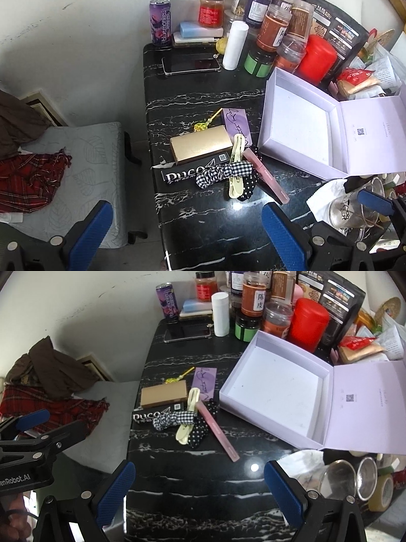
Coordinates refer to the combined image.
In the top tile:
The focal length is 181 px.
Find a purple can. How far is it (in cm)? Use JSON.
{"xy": [160, 22], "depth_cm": 38.4}
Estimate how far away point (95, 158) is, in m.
0.613
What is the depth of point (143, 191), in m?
1.020
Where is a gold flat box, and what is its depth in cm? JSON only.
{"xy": [201, 148], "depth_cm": 29.8}
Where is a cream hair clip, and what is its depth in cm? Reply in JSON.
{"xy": [235, 187], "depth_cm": 27.9}
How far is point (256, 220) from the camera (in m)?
0.286
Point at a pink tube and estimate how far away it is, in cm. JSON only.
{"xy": [265, 175], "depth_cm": 29.4}
